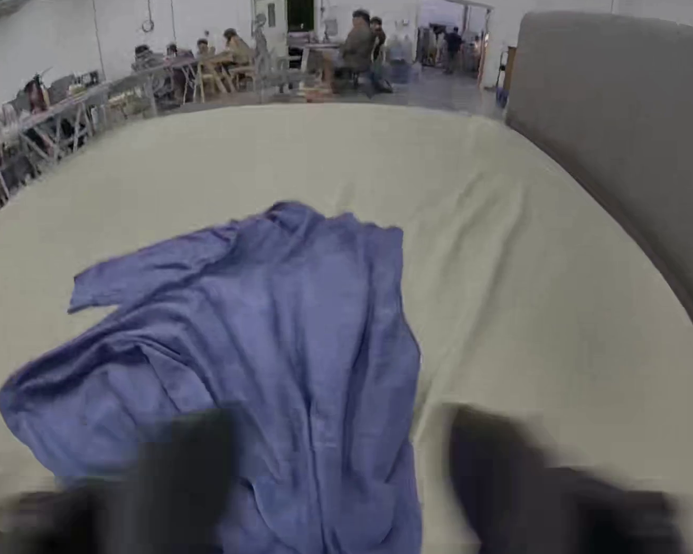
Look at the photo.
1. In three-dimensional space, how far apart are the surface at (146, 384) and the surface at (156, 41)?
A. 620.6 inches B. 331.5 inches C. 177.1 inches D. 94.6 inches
B. 331.5 inches
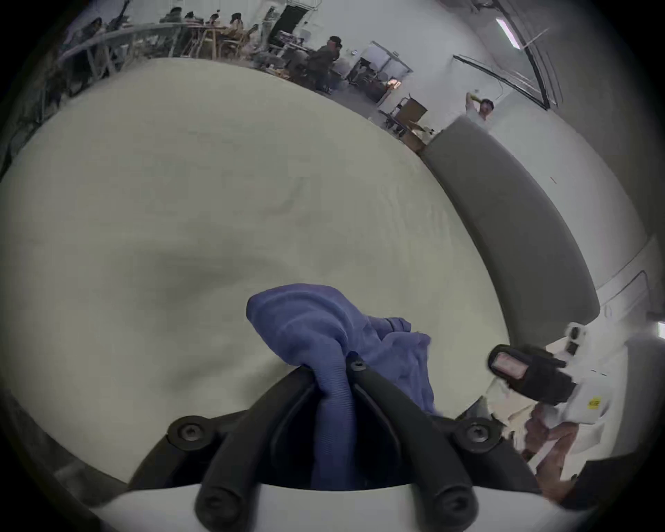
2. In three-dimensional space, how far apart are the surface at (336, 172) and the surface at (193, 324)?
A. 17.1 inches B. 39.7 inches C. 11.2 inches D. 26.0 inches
A. 17.1 inches
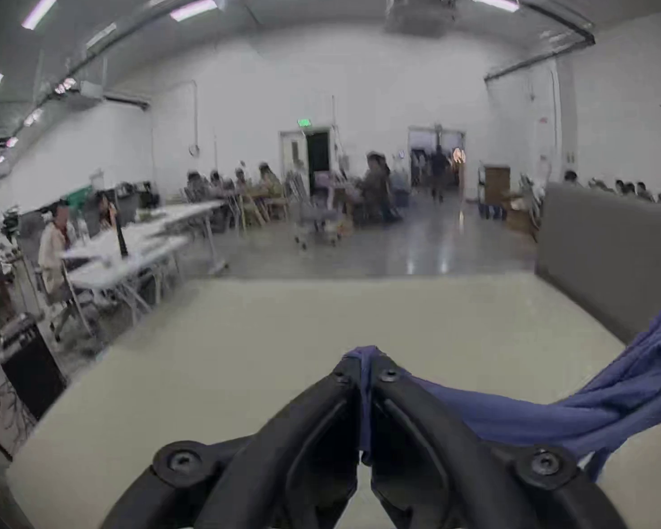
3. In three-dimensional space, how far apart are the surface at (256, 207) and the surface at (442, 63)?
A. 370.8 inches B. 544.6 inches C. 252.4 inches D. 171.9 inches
C. 252.4 inches
